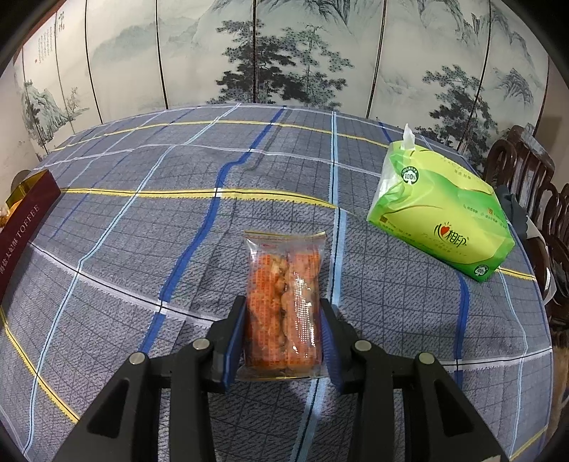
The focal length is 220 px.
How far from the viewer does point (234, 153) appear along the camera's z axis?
248 millimetres

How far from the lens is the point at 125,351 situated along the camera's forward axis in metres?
0.100

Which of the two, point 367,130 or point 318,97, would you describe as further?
point 318,97

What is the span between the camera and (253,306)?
110 mm

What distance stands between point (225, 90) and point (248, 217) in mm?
905

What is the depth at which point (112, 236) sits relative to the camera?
0.160 meters

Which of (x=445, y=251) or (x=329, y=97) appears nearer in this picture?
(x=445, y=251)

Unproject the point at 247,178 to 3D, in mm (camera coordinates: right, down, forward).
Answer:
(-32, -65, 202)

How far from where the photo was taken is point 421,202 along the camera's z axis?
135mm

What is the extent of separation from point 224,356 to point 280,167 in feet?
0.665

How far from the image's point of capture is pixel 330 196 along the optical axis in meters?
0.201

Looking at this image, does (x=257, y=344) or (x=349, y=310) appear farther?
(x=349, y=310)

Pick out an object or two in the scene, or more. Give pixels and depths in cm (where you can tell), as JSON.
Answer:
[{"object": "green tissue pack", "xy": [444, 220], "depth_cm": 12.9}, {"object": "painted folding screen", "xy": [284, 53]}, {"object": "checked tablecloth", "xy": [142, 248], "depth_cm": 15.2}]

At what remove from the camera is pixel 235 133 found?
295mm

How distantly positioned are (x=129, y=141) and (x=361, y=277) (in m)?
0.444

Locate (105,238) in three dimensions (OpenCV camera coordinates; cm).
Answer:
(-16.7, -0.7, 15.9)

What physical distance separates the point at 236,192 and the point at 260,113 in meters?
0.263

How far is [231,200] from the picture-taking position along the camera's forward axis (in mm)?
188
